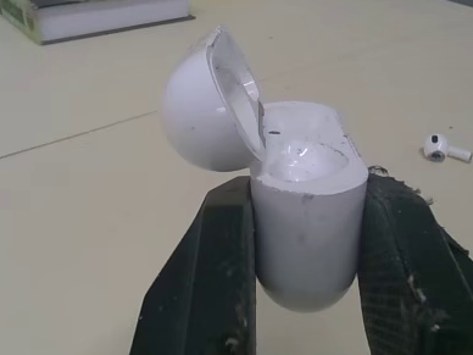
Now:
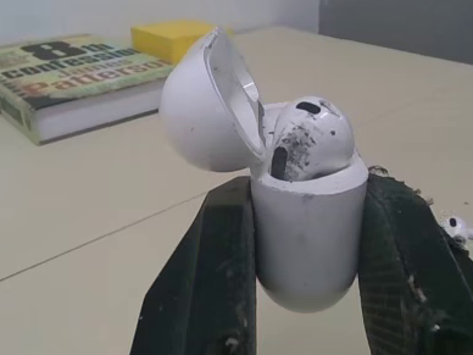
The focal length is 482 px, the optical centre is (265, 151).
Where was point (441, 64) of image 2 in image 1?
[445, 5]
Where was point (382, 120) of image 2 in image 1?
[379, 50]
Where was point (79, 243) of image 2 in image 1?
[80, 132]
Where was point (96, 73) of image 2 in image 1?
out of view
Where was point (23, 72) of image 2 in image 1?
out of view
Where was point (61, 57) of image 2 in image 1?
out of view
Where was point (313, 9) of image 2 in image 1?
out of view
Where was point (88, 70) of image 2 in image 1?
out of view
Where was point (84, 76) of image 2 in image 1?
out of view
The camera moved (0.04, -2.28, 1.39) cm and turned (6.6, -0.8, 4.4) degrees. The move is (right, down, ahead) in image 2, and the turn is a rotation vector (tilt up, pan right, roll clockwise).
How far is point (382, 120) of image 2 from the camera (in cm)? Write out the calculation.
Match in image 1: (379, 50)
Lens distortion: small
Corrected for the turn = (379, 50) rotated by (-6.6, 0.8, -4.4) degrees = (378, 98)
Parallax in y = 98 - 120 = -22 px
Pixels from centre = 98 - 151 = -53 px
Depth = (focal length * move down - pixels from centre * move ahead) / parallax = (482 * (-2.28) - (-53) * 1.39) / (-22) = (-1098.96 - (-73.67)) / (-22) = -1025.29 / (-22) = 46.6 cm
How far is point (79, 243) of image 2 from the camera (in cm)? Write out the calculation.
Match in image 1: (80, 132)
Lens distortion: small
Corrected for the turn = (80, 132) rotated by (-6.6, 0.8, -4.4) degrees = (88, 202)
Parallax in y = 202 - 243 = -41 px
Pixels from centre = 202 - 151 = 51 px
Depth = (focal length * move down - pixels from centre * move ahead) / parallax = (482 * (-2.28) - 51 * 1.39) / (-41) = (-1098.96 - 70.89) / (-41) = -1169.85 / (-41) = 28.5 cm
